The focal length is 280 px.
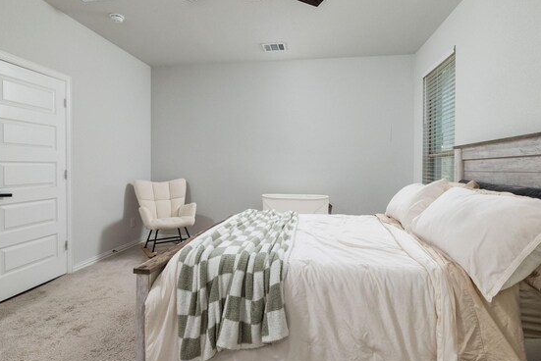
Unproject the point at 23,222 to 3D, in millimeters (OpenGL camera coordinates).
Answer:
(-2187, -368, -2568)

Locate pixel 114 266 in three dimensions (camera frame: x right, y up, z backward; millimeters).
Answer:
(-1762, -970, -3269)

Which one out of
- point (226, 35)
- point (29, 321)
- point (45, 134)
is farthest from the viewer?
point (226, 35)

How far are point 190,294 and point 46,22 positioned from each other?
3.06m

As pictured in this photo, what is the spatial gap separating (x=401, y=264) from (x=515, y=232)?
18.0 inches

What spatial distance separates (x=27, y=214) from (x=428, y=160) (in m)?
4.26

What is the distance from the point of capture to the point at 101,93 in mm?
3461

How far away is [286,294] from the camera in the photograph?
130 centimetres

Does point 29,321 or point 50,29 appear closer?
point 29,321

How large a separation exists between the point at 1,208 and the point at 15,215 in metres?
0.13

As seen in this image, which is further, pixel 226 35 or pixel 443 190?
pixel 226 35

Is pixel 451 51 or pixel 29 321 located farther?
pixel 451 51

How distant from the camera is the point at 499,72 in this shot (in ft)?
6.64

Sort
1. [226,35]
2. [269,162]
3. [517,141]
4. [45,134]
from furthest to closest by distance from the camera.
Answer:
[269,162] > [226,35] > [45,134] > [517,141]

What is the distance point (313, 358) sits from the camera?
4.21 ft

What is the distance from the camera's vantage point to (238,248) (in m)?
1.47

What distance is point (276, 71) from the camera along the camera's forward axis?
415 centimetres

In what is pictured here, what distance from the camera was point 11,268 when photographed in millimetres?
2475

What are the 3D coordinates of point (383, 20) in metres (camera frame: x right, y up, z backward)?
(1.18, 1.68, -2.92)

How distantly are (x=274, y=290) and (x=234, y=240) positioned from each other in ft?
1.45

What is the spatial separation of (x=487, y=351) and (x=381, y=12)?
9.46 feet

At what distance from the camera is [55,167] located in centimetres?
289

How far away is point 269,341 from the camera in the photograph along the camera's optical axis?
1.25 m
